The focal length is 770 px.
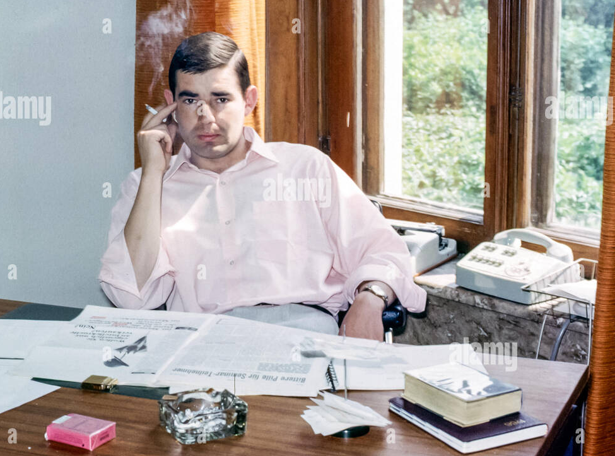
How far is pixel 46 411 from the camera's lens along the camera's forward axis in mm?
1222

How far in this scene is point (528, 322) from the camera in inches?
80.1

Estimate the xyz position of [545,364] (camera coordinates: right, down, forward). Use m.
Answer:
(0.42, 0.24, 1.38)

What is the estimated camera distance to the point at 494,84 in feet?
7.22

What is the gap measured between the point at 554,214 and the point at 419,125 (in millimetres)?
521

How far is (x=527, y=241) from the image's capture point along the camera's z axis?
7.01ft

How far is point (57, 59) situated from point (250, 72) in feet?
2.85

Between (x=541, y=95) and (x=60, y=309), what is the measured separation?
1.39 metres

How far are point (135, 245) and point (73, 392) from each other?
0.66 meters

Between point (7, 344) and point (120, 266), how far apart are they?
456 millimetres

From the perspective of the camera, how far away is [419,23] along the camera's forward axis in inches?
94.3

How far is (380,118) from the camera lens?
8.46 feet

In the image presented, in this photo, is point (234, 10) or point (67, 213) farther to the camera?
point (67, 213)

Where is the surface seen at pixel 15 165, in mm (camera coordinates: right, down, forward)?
(-1111, -238, 2913)

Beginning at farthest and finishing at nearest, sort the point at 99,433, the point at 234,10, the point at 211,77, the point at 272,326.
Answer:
the point at 234,10 → the point at 211,77 → the point at 272,326 → the point at 99,433

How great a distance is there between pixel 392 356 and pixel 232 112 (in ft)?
2.96

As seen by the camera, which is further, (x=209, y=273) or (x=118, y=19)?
(x=118, y=19)

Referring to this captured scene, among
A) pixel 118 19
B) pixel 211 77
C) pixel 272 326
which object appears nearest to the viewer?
pixel 272 326

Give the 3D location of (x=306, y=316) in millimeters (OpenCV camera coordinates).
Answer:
(-3, 221, 1920)

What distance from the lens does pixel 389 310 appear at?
5.83ft

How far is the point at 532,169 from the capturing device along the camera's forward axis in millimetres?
2207

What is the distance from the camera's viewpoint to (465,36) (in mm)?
2278

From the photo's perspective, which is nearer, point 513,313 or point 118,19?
point 513,313
